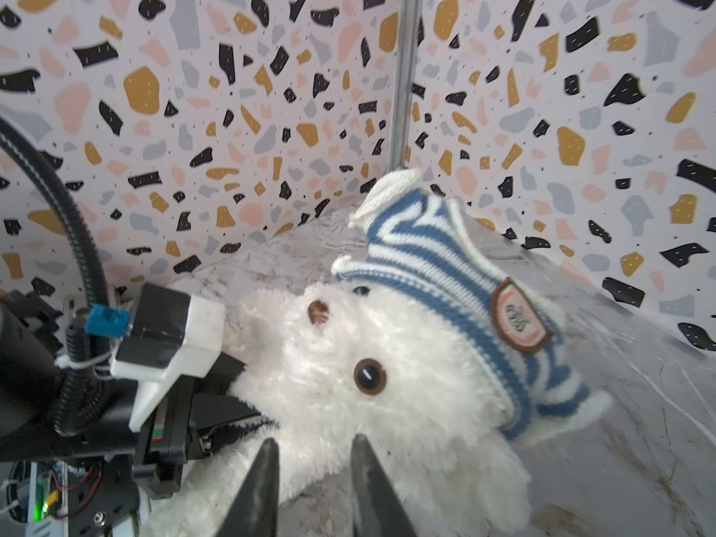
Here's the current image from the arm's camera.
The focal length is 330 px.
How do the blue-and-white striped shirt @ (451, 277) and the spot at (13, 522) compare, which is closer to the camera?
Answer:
The blue-and-white striped shirt @ (451, 277).
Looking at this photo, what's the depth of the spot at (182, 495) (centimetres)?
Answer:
Around 22.0 centimeters.
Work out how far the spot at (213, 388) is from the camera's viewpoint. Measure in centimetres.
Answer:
Around 21.9 centimeters.
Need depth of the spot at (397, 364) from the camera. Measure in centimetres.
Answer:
Around 16.0 centimeters.
